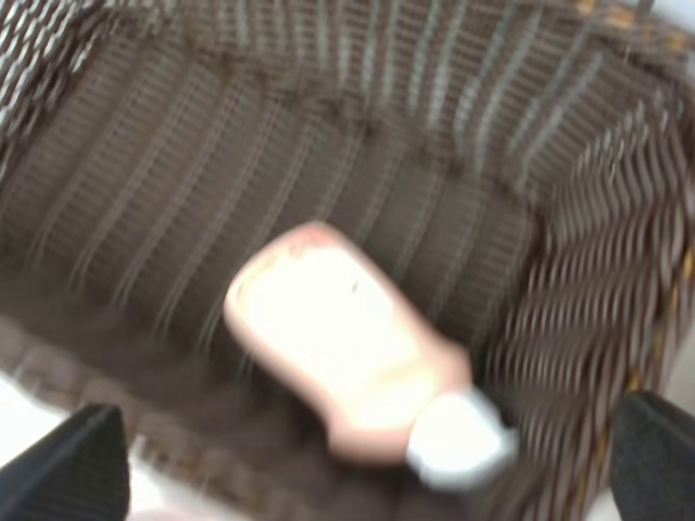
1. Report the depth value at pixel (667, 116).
About 20.1 cm
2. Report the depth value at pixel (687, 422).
About 10.0 cm
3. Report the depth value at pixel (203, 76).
About 30.4 cm
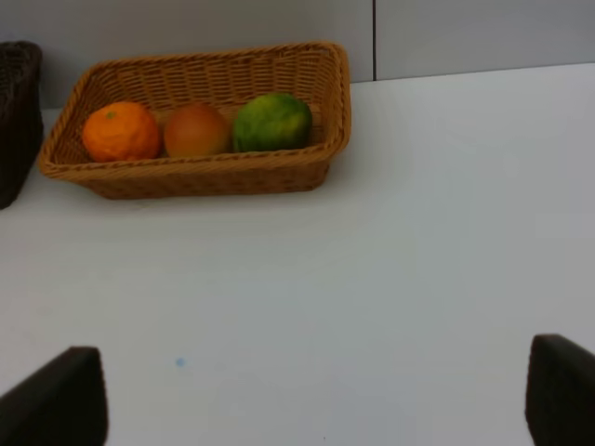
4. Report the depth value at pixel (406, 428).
About 37.5 cm
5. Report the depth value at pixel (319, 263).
About 48.1 cm
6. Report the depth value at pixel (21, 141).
About 58.5 cm
